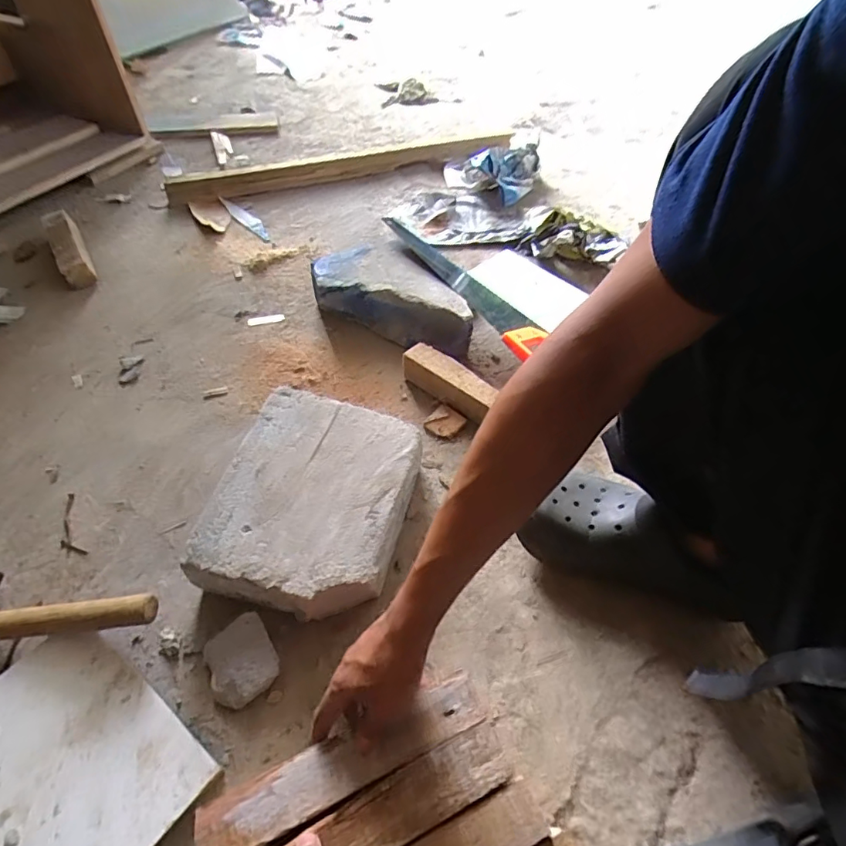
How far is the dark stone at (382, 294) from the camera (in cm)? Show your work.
Edges: (313, 260), (473, 329)
Physical size ≈ 28.1 cm
Size in the image = √((473 - 313)² + (329 - 260)²) = 174 px
Focal length ≈ 510 px
Distance = focal length · physical size / size in the image = 510 · 28.1 / 174 = 82.4 cm
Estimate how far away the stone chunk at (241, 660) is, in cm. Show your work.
Edges: (212, 698), (275, 649)
Physical size ≈ 7.8 cm
Size in the image = √((275 - 212)² + (698 - 649)²) = 80 px
Distance = focal length · physical size / size in the image = 510 · 7.8 / 80 = 49.7 cm
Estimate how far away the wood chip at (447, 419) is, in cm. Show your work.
Edges: (430, 414), (459, 434)
Physical size ≈ 4.9 cm
Size in the image = √((459 - 430)² + (434 - 414)²) = 35 px
Distance = focal length · physical size / size in the image = 510 · 4.9 / 35 = 71.4 cm
